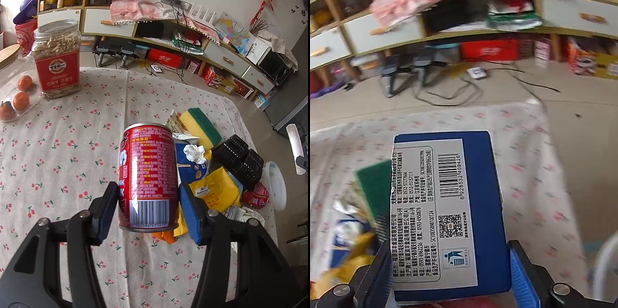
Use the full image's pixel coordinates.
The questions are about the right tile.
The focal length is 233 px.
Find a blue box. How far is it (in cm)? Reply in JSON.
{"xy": [450, 210], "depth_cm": 11.2}
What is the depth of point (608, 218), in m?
0.545
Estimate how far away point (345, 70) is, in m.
1.137
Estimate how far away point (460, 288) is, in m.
0.100
